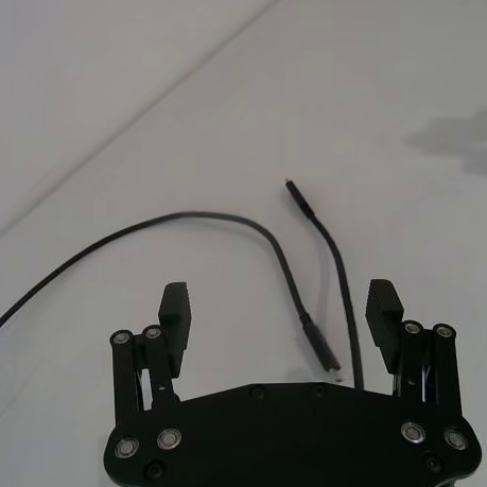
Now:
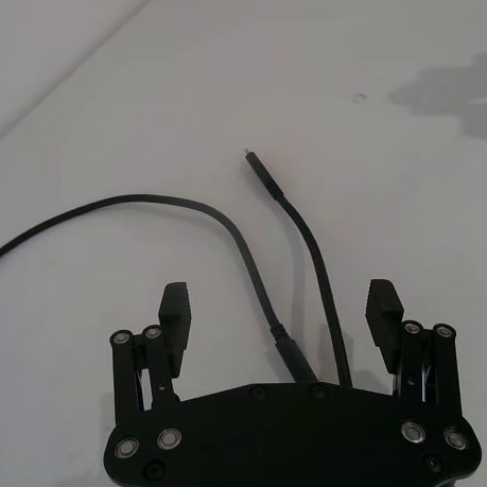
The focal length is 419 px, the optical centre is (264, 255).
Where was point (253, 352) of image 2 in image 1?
[284, 337]
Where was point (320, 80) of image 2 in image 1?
[350, 123]
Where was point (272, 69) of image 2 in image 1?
[309, 114]
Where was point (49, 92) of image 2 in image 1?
[124, 130]
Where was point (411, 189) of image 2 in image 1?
[421, 212]
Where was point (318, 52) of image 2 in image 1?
[350, 100]
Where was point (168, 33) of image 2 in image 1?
[223, 83]
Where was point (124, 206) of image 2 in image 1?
[183, 221]
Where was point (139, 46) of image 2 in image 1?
[199, 93]
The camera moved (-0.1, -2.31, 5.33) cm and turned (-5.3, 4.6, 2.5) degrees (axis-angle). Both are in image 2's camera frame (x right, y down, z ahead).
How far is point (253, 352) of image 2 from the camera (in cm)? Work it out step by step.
Match in image 1: (284, 337)
Lens distortion: small
Without the rotation = (284, 337) rotated by (5.3, -4.6, -2.5) degrees = (253, 297)
Disparity in y = 297 - 352 = -55 px
Pixels from centre = 297 - 255 = 42 px
Depth = (focal length * move down - pixels from centre * move ahead) / disparity = (419 * (-2.31) - 42 * 5.33) / (-55) = (-967.89 - 223.86) / (-55) = -1191.75 / (-55) = 21.7 cm
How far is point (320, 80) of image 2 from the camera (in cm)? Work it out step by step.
Match in image 1: (350, 123)
Lens distortion: small
Without the rotation = (350, 123) rotated by (5.3, -4.6, -2.5) degrees = (311, 78)
Disparity in x = 311 - 320 = -9 px, too small to triangulate
Depth by eye ≈ 32.3 cm
